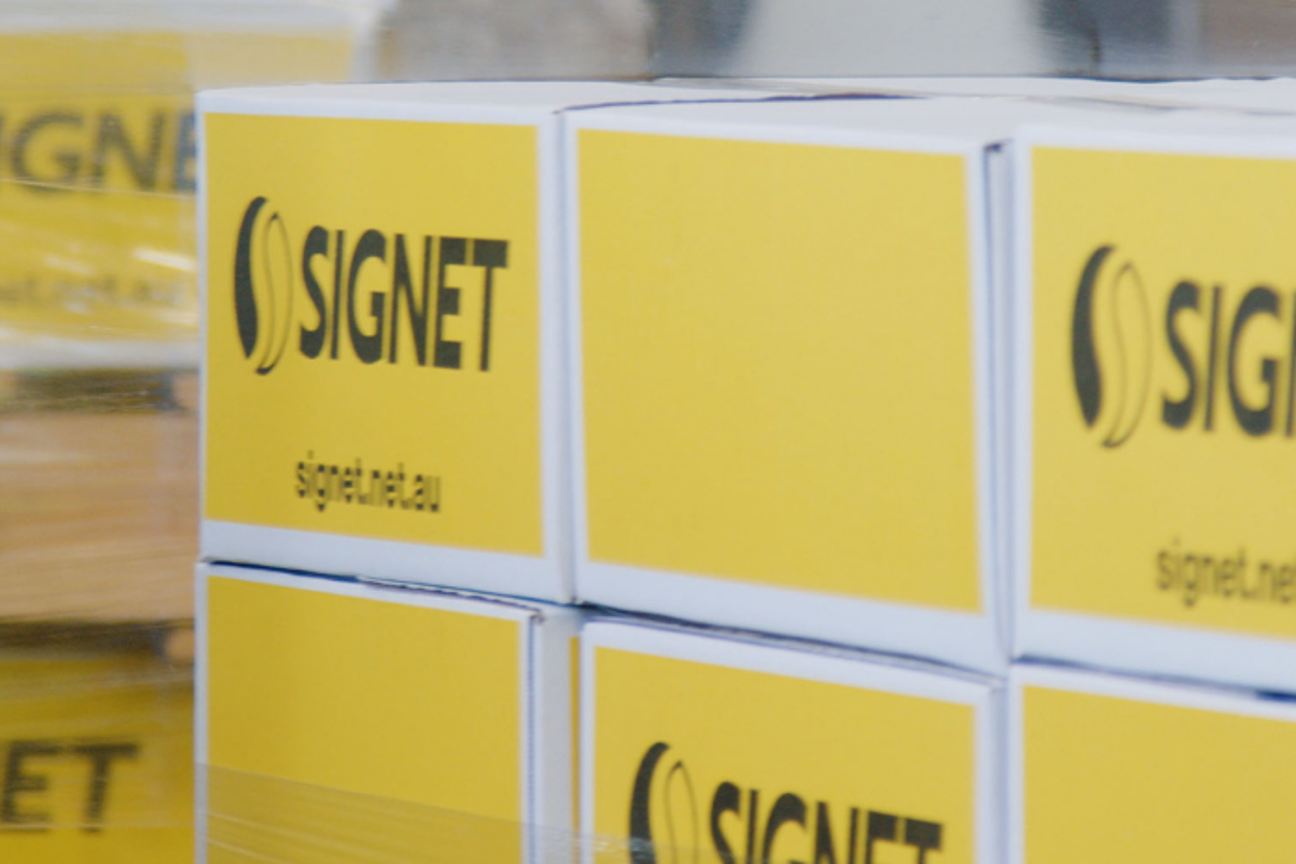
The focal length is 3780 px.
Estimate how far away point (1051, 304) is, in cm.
172.5
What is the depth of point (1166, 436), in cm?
168.4
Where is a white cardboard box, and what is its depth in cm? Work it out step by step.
Location: (790, 367)
Edges: (758, 107), (837, 643)
Span in the image = √((837 - 758)² + (643 - 107)²) = 542 px
Physical span ≈ 26.2 cm
Depth = focal length × physical span / span in the image = 3780 × 26.2 / 542 = 182.7 cm
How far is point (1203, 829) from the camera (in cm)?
166.7
